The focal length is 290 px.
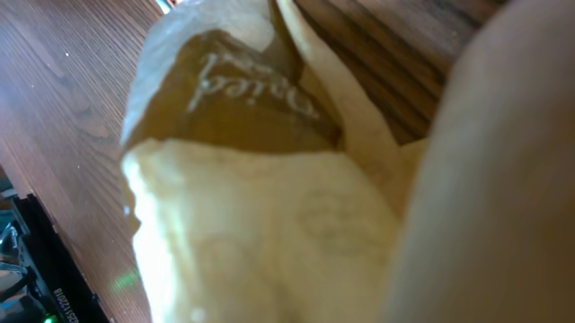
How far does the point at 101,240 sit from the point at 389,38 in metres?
0.278

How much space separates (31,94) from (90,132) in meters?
0.118

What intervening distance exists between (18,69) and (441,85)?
370 mm

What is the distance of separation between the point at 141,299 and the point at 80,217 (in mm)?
107

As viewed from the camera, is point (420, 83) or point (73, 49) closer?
point (420, 83)

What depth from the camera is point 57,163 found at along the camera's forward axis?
10.97 inches

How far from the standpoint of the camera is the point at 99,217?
0.809 feet

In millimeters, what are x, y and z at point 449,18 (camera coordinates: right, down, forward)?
(44, -38, 77)

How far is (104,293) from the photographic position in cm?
28.1

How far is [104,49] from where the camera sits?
181 mm

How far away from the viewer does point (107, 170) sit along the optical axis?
21.7cm

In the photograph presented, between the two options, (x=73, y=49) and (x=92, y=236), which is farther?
(x=92, y=236)

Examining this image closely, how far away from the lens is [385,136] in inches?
3.67

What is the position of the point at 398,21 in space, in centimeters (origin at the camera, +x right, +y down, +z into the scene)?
(3.3, -4.1, 8.4)

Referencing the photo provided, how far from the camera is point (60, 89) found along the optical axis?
0.235 metres

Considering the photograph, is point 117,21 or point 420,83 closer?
point 420,83

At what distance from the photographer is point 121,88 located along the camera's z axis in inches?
7.06

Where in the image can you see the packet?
(252, 197)
